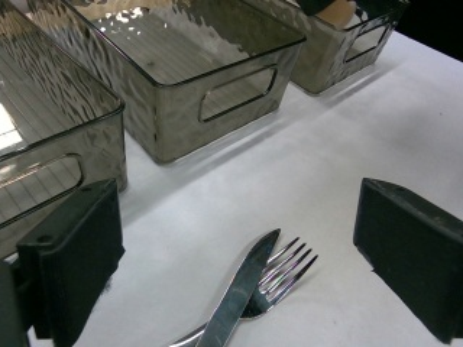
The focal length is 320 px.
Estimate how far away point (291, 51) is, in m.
0.263
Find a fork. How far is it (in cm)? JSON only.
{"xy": [277, 282], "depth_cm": 20.3}
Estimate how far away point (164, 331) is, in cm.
17.6
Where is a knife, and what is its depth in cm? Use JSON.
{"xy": [230, 308], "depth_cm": 18.4}
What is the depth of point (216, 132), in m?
0.271
